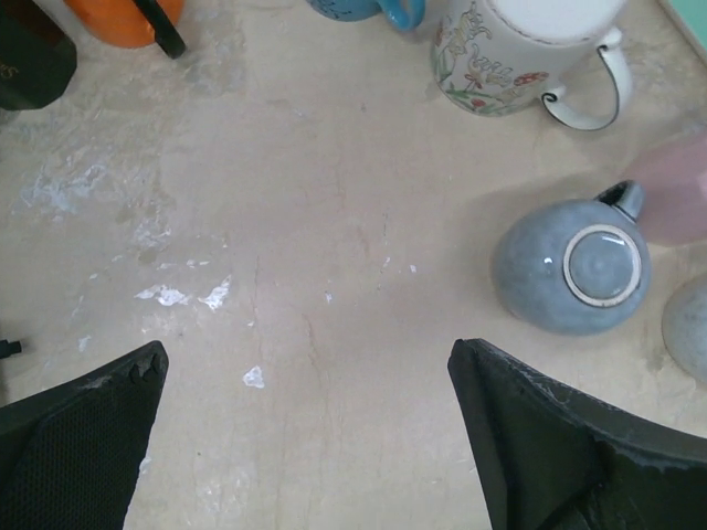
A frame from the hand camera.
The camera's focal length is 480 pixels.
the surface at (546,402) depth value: 10 centimeters
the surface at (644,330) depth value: 39 centimeters
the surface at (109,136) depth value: 37 centimeters
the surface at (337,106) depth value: 39 centimeters
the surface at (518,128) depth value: 40 centimeters
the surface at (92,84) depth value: 37 centimeters
